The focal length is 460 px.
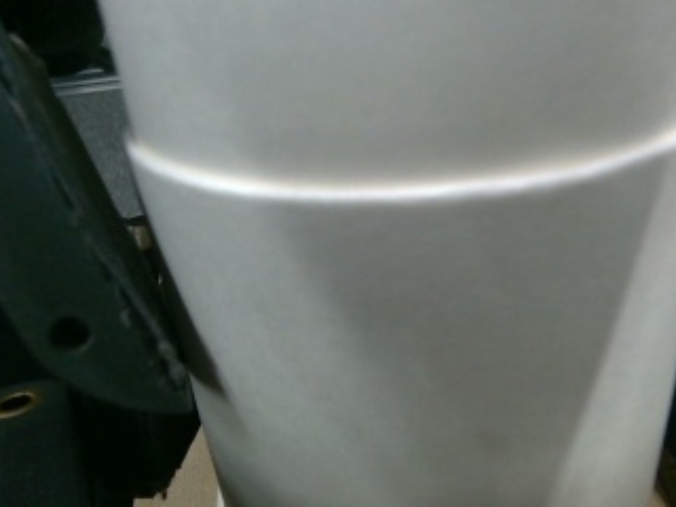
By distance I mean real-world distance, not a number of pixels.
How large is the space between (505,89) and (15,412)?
69 millimetres

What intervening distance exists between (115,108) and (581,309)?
1.309m

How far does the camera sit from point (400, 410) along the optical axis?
0.051 metres

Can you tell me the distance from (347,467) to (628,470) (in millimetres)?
40

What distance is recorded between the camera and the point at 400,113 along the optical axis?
0.038m

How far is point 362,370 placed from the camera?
4.9 centimetres

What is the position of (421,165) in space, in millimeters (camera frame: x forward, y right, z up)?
(40, 7, 8)

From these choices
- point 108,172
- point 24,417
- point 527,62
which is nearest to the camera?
point 527,62

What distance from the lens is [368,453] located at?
0.054 metres

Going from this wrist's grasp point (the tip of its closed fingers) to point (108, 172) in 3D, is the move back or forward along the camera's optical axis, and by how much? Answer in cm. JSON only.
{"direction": "forward", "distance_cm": 94.9}

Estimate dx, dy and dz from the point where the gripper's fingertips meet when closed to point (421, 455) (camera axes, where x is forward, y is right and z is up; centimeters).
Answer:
(-5.8, -0.8, -1.7)

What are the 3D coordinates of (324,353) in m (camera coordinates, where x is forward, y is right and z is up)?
(0.049, -0.001, -0.011)

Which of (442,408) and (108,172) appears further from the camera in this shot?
(108,172)

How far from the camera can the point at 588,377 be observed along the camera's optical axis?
0.163 feet

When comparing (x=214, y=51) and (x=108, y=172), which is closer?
(x=214, y=51)

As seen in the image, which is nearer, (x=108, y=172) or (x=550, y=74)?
(x=550, y=74)

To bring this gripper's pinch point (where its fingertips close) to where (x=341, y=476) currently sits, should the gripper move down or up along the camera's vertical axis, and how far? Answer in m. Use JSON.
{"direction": "down", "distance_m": 0.021}

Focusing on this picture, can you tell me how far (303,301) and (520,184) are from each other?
0.077 feet

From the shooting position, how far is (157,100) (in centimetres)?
4.7

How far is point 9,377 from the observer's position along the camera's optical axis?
0.627 ft

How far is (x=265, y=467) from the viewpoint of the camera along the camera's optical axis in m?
0.062

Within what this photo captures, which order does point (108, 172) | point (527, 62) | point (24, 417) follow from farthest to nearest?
point (108, 172)
point (24, 417)
point (527, 62)

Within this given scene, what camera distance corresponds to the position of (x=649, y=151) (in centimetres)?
4.0

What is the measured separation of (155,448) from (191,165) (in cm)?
4.6

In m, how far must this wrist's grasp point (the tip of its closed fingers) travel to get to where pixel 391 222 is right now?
0.072

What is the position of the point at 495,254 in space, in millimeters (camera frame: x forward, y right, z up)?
(42, 15, 0)

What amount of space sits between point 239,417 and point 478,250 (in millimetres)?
38
